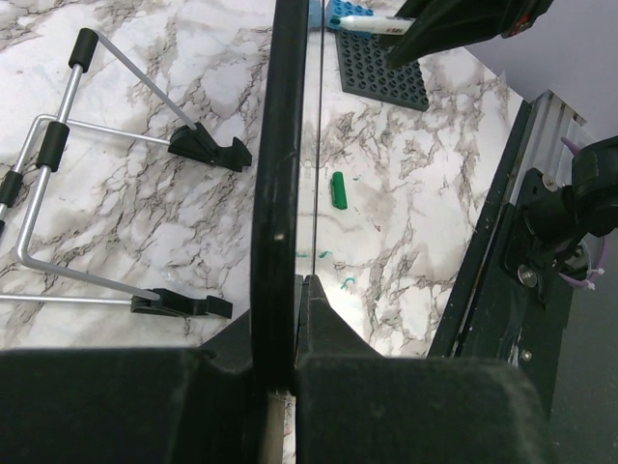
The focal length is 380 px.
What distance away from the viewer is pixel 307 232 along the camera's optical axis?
1.213ft

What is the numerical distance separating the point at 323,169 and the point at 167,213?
17.0cm

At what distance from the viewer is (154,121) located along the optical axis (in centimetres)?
35.6

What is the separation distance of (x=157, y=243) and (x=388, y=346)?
0.758 feet

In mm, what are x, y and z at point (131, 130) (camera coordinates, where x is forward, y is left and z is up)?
(343, 164, 96)

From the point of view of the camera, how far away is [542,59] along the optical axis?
63.2cm

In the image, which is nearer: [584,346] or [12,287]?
[12,287]

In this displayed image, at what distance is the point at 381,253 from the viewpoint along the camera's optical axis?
40.0cm

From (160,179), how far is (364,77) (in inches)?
11.49

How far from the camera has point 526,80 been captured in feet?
2.188

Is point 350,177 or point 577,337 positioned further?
point 577,337

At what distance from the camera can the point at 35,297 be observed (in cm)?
26.6

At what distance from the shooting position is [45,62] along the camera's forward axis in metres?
0.336

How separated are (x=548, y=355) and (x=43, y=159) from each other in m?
0.512

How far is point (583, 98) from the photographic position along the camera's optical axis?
0.646m

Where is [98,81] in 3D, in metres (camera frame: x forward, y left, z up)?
(0.348, 0.199, 0.144)

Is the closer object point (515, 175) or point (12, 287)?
point (12, 287)
